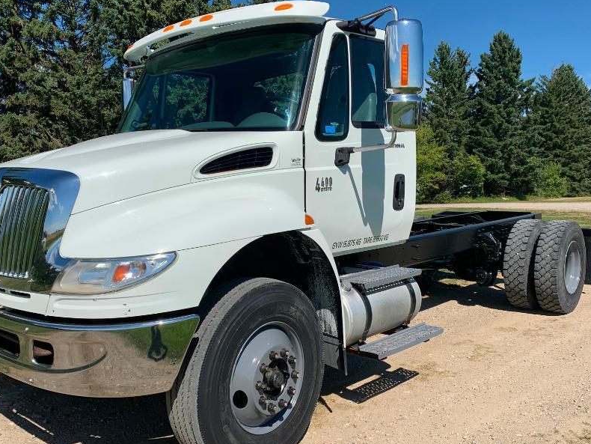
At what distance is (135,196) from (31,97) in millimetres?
20487

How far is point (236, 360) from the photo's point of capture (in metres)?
3.18

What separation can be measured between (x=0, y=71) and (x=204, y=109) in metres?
20.4

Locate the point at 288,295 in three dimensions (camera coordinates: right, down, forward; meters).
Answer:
(-0.04, 0.46, 3.40)

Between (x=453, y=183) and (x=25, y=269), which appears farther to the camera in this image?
(x=453, y=183)

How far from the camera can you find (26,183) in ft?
9.96

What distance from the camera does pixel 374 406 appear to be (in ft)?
13.8

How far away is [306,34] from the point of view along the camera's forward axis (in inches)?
157

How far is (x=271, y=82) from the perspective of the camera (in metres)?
3.99

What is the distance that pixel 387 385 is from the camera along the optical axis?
4.62 meters

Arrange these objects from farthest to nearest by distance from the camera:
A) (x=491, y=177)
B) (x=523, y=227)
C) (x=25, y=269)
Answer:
1. (x=491, y=177)
2. (x=523, y=227)
3. (x=25, y=269)

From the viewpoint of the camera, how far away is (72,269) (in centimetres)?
274

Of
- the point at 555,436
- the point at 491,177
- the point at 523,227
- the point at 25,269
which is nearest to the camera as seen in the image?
the point at 25,269

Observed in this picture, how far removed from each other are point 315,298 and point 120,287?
1.68m

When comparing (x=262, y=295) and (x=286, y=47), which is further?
(x=286, y=47)

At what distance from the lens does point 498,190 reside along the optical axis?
5326 cm

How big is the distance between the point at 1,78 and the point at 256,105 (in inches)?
840

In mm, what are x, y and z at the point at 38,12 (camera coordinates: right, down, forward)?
(-11292, -9194, 24097)

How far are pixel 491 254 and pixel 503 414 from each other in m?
3.37

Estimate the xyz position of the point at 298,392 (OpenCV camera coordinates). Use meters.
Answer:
(0.02, 1.09, 3.50)

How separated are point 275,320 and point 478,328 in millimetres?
3717

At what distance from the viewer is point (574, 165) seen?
58.2 m

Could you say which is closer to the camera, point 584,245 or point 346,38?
point 346,38
